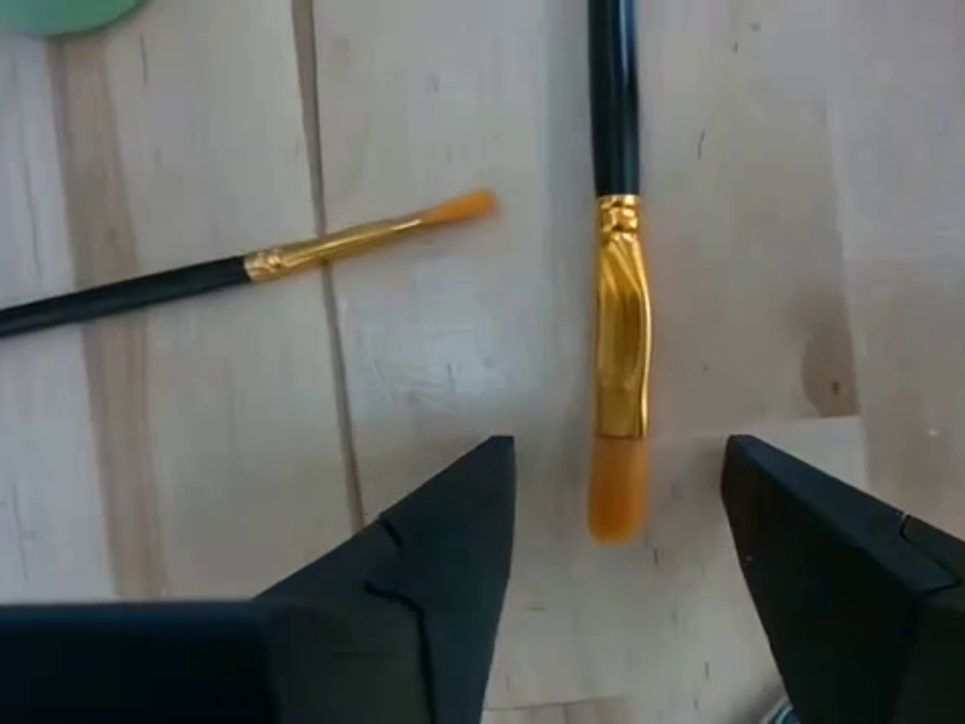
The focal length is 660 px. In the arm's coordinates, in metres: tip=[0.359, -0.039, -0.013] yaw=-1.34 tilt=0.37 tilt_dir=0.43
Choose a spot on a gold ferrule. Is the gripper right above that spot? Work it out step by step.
Gold ferrule: at (624, 312)
Spot straight below the gripper: (637, 466)
Offset right in the image ≈ -0.002 m
Offset up in the image ≈ 0.025 m
Image right, in the arm's axes = (cos(yaw), sin(yaw)) = (cos(-1.34), sin(-1.34)) = (0.229, -0.973)
Image up, in the arm's axes = (-sin(yaw), cos(yaw)) = (0.973, 0.229)
Move = offset right * image right + offset up * image up = -0.002 * (0.229, -0.973) + 0.025 * (0.973, 0.229) = (0.024, 0.008) m
Goal = tip + move = (0.359, -0.039) + (0.024, 0.008) = (0.383, -0.031) m
Length of the move = sqrt(0.024^2 + 0.008^2) = 0.025 m
Lined up (within 0.02 m)? 0.025 >= 0.02, so no
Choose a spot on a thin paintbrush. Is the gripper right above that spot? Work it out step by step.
Thin paintbrush: at (266, 264)
Spot straight below the gripper: (637, 466)
Offset right in the image ≈ -0.060 m
Offset up in the image ≈ 0.034 m
Image right, in the arm's axes = (cos(yaw), sin(yaw)) = (cos(-1.34), sin(-1.34)) = (0.229, -0.973)
Image up, in the arm's axes = (-sin(yaw), cos(yaw)) = (0.973, 0.229)
Move = offset right * image right + offset up * image up = -0.060 * (0.229, -0.973) + 0.034 * (0.973, 0.229) = (0.019, 0.066) m
Goal = tip + move = (0.359, -0.039) + (0.019, 0.066) = (0.378, 0.027) m
Length of the move = sqrt(0.019^2 + 0.066^2) = 0.069 m
Lined up (within 0.02 m)? 0.069 >= 0.02, so no
